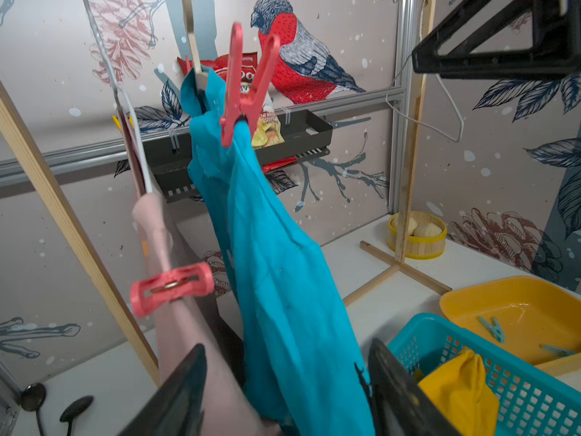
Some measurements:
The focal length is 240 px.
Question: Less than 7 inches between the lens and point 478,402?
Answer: no

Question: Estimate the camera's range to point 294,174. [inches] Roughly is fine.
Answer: 30 inches

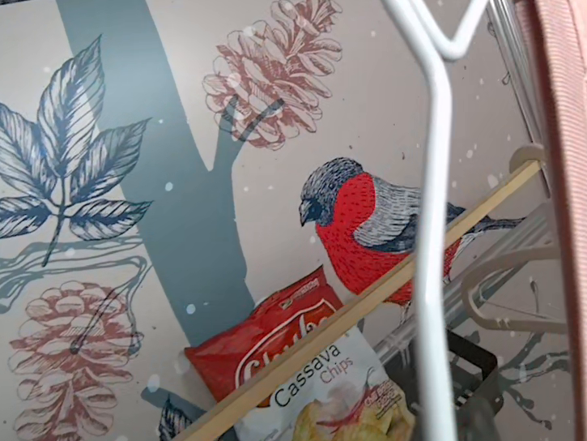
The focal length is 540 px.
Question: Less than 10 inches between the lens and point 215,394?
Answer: no

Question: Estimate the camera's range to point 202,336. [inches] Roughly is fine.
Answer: 28 inches

